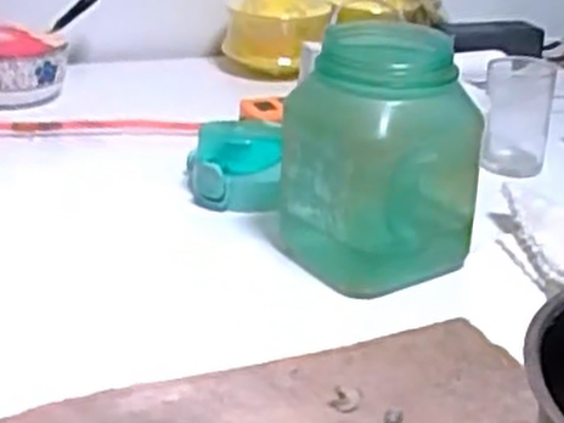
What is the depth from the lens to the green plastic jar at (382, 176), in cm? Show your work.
Edges: (380, 20), (380, 295)
True span parallel to the image plane ≈ 17.7 cm
Apparent span = 295 − 20 = 275 px
Focal length ≈ 930 px
Depth = focal length × true span / apparent span = 930 × 17.7 / 275 = 59.9 cm
